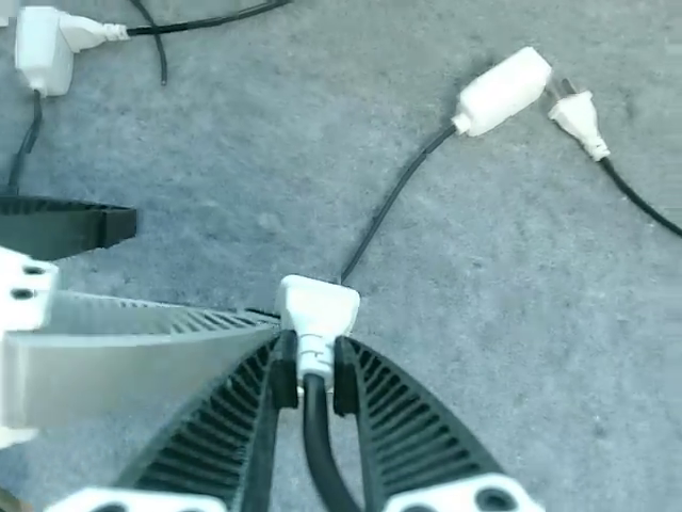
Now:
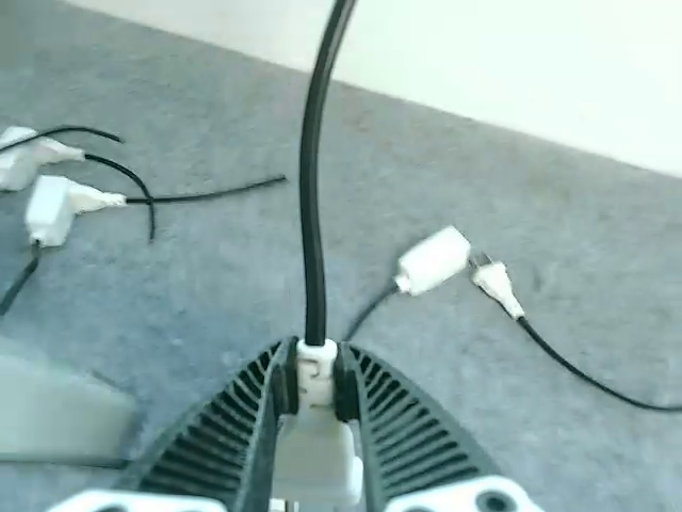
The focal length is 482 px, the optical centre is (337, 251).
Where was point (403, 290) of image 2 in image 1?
[462, 132]
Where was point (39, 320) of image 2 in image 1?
[61, 183]
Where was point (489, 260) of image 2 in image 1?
[572, 89]
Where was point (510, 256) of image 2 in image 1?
[599, 81]
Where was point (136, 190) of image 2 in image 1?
[138, 16]
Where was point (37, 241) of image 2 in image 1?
[36, 91]
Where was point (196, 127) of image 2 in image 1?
out of view
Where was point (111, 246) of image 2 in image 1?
[121, 92]
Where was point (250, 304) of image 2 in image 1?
[285, 156]
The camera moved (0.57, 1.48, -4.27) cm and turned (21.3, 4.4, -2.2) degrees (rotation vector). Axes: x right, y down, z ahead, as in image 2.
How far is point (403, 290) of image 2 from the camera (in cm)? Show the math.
In image 1: (462, 132)
Lens distortion: small
With the camera's turn undone = (462, 132) rotated by (-21.3, -4.4, 2.2) degrees = (422, 318)
Shift in y = 318 - 290 = 28 px
Pixels from centre = 318 - 251 = 67 px
Depth = (focal length * move down - pixels from centre * move ahead) / shift = (482 * 1.48 - 67 * (-4.27)) / 28 = (713.36 - (-286.09)) / 28 = 999.45 / 28 = 35.7 cm
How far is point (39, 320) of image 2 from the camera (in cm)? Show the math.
In image 1: (61, 183)
Lens distortion: small
With the camera's turn undone = (61, 183) rotated by (-21.3, -4.4, 2.2) degrees = (5, 354)
Shift in x = 5 - 39 = -34 px
Pixels from centre = 5 - 337 = -332 px
Depth = (focal length * move right - pixels from centre * move ahead) / shift = (482 * 0.57 - (-332) * (-4.27)) / (-34) = (274.74 - 1417.64) / (-34) = -1142.9 / (-34) = 33.6 cm
